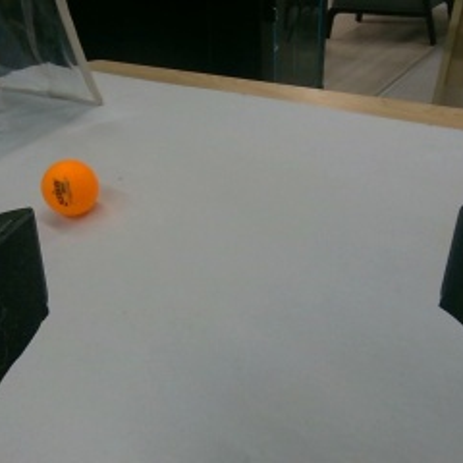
Tell me if the ball seen at (68, 188) would slide into a 2 centimeters opening without touching the sides.
(1) No (2) Yes
Answer:
1
